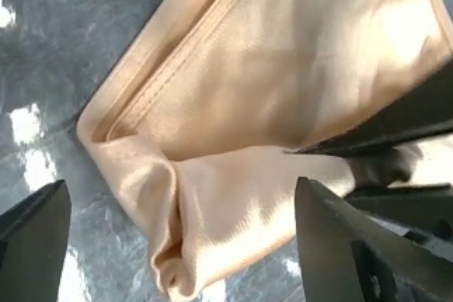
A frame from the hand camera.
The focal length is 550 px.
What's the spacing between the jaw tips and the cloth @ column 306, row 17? 11.6 cm.
